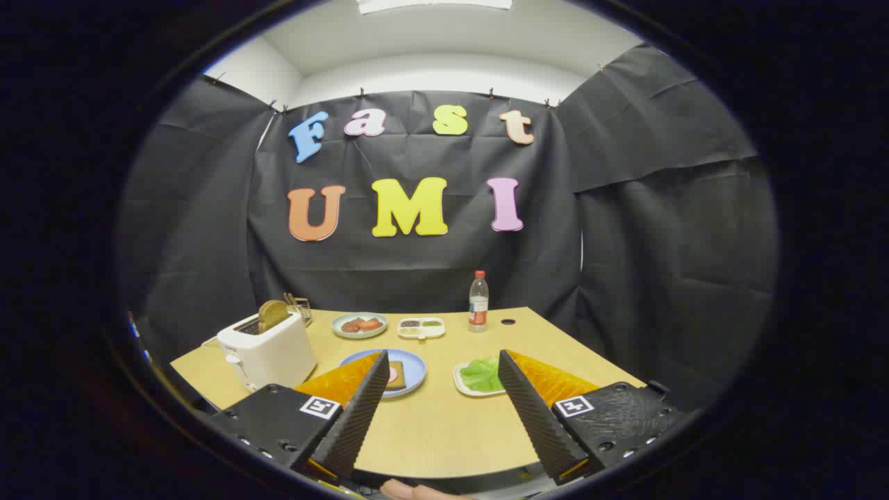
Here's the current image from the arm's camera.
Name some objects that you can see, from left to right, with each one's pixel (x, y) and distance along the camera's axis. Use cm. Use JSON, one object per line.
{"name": "bread slice", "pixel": [271, 312], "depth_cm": 32.6}
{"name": "orange letter U", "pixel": [298, 226], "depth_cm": 92.8}
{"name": "blue plate", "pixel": [414, 367], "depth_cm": 46.0}
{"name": "yellow letter M", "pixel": [426, 202], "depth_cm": 104.5}
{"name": "plastic bottle", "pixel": [478, 294], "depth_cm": 69.6}
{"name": "green lettuce", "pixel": [480, 375], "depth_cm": 42.9}

